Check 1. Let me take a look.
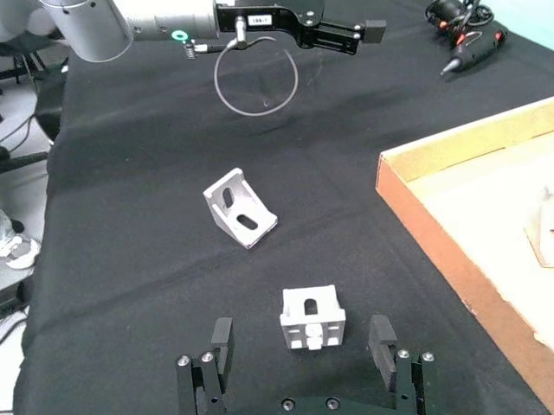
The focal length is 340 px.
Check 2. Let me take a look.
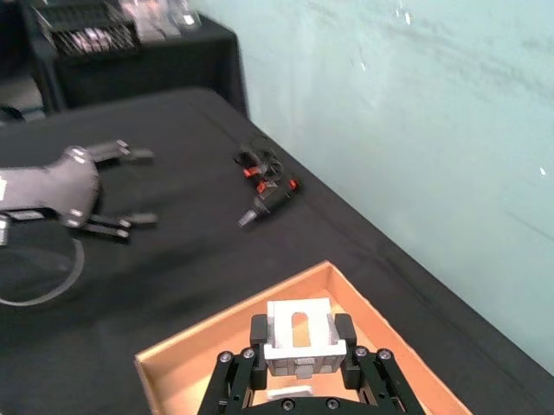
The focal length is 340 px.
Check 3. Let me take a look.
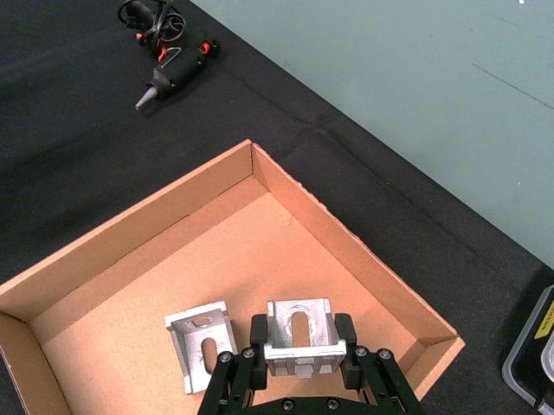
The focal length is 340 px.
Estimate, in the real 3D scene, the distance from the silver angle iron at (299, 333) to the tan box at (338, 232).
7.4 centimeters

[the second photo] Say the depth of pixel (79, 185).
31.3 centimeters

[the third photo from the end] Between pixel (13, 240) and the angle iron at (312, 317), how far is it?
137.0 centimeters

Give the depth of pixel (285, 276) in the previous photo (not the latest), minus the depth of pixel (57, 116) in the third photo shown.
6.7 centimeters

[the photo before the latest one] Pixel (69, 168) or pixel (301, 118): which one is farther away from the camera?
pixel (301, 118)

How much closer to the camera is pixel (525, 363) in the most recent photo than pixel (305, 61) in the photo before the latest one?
66.8 centimeters

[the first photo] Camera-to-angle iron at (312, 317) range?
18.3 centimeters

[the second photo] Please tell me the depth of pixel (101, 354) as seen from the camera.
31.2 centimeters

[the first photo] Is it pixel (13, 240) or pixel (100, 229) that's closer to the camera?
pixel (100, 229)

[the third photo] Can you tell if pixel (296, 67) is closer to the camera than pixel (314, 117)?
no

